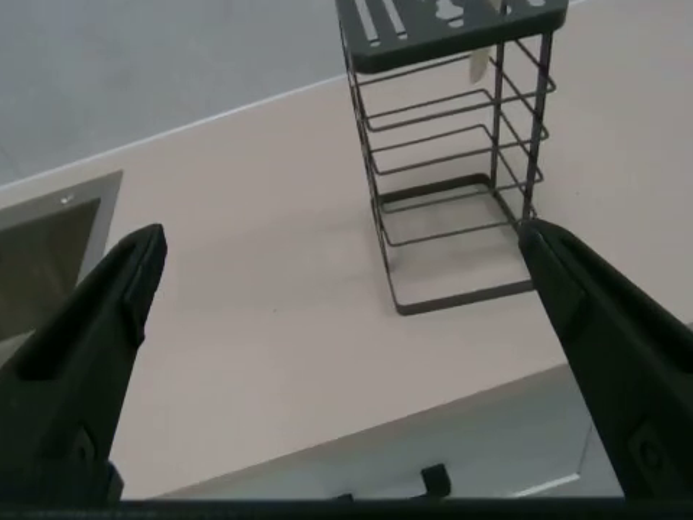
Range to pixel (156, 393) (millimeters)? 342
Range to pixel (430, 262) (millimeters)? 391
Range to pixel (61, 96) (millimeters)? 643
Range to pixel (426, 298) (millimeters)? 365
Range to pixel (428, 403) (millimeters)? 300
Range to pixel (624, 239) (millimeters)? 373
